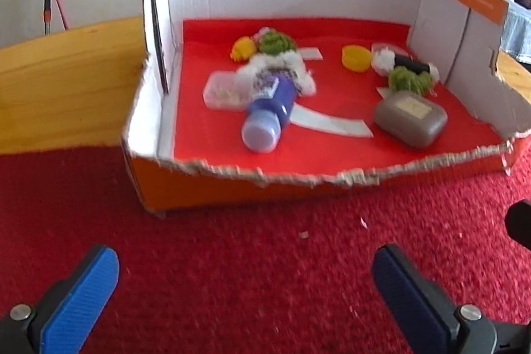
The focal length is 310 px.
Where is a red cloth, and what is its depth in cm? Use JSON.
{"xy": [245, 335], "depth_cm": 11.6}
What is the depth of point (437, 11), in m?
0.253
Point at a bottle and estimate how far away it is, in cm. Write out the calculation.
Pixel: (273, 98)
Edges: (248, 107), (289, 119)
Apparent size = sqrt((289 - 248)**2 + (119 - 107)**2) = 43 px
Physical size ~ 2.6 cm
Distance = focal length * physical size / apparent size = 310 * 2.6 / 43 = 18.7 cm
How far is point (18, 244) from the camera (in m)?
0.138
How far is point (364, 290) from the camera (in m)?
0.130
